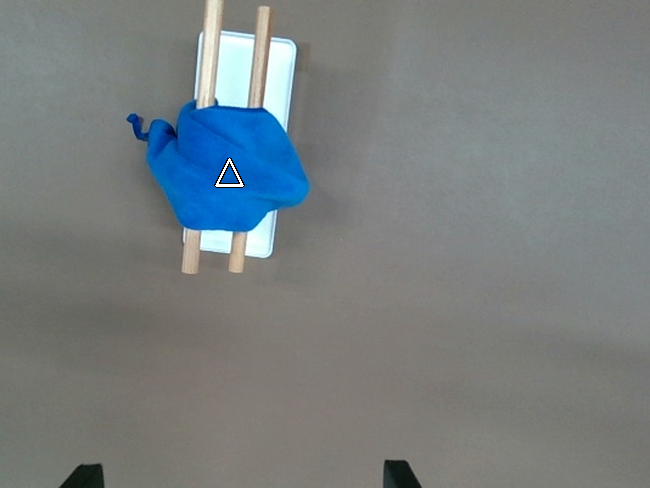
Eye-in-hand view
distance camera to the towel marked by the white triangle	41.2 cm
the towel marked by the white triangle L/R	Left
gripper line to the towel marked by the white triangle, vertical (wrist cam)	14.5 cm up
